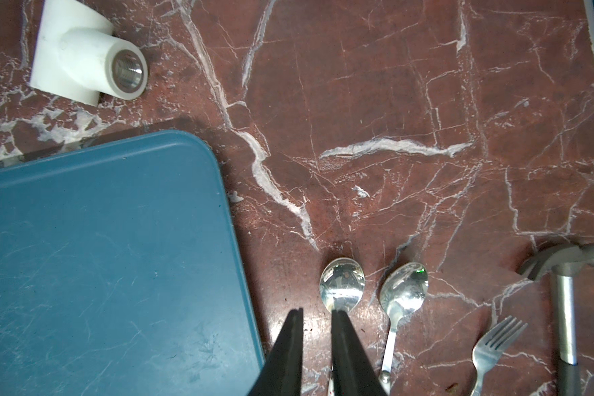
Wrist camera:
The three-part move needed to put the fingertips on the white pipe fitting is 0.155 m left, 0.093 m up and 0.107 m forward.
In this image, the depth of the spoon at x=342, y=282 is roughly 0.168 m.
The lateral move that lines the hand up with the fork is 0.151 m right.
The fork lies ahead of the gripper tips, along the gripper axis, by 0.060 m.
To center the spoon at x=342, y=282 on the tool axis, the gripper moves 0.018 m right and 0.042 m down.
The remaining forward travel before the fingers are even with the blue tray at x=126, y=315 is 0.058 m.
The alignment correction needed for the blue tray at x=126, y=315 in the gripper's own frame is 0.154 m left and 0.076 m down.
